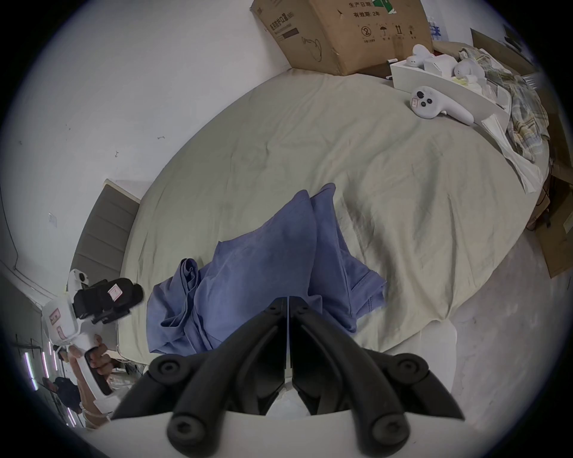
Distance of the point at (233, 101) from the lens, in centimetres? That's 80.5 centimetres.
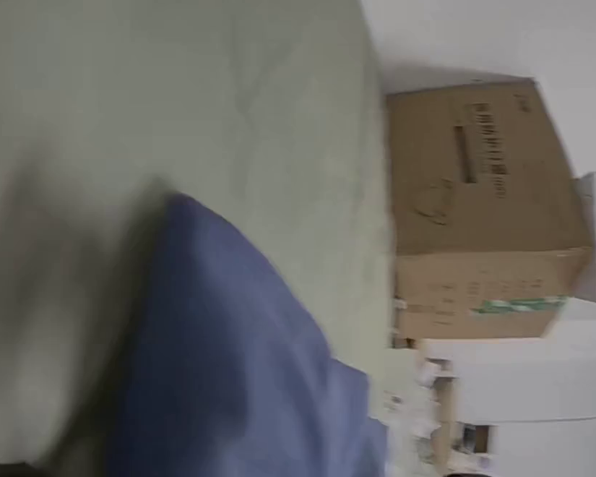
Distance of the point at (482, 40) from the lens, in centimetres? That's 103.9 centimetres.
